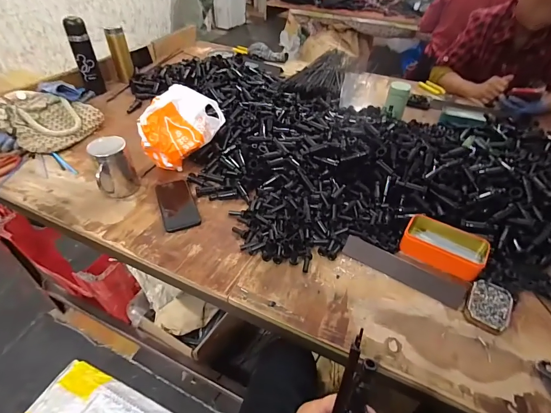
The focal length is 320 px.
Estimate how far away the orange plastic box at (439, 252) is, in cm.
63.5
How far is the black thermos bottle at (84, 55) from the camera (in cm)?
106.4
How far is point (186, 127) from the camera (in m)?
0.72
